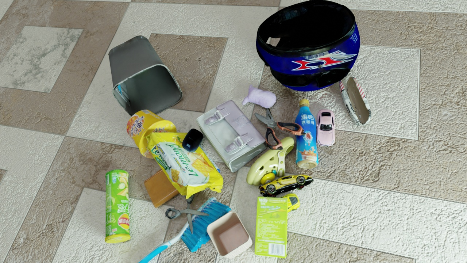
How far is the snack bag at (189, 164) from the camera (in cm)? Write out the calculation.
Edge pixels: (147, 136), (221, 191)
Actual span ≈ 27.6 cm
Span in the image = √((221 - 147)² + (191 - 136)²) = 92 px
Focal length ≈ 330 px
Distance from the camera = focal length × actual span / span in the image = 330 × 27.6 / 92 = 99.0 cm
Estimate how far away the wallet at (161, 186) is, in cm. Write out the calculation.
Edge pixels: (150, 176), (168, 200)
Actual span ≈ 9.2 cm
Span in the image = √((168 - 150)² + (200 - 176)²) = 30 px
Distance from the camera = focal length × actual span / span in the image = 330 × 9.2 / 30 = 101.2 cm
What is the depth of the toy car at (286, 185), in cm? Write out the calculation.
Edge pixels: (260, 193), (311, 177)
Actual span ≈ 15.2 cm
Span in the image = √((311 - 260)² + (193 - 177)²) = 53 px
Distance from the camera = focal length × actual span / span in the image = 330 × 15.2 / 53 = 94.6 cm
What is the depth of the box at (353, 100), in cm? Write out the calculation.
Edge pixels: (348, 79), (366, 123)
Actual span ≈ 14.8 cm
Span in the image = √((366 - 348)² + (123 - 79)²) = 48 px
Distance from the camera = focal length × actual span / span in the image = 330 × 14.8 / 48 = 101.8 cm
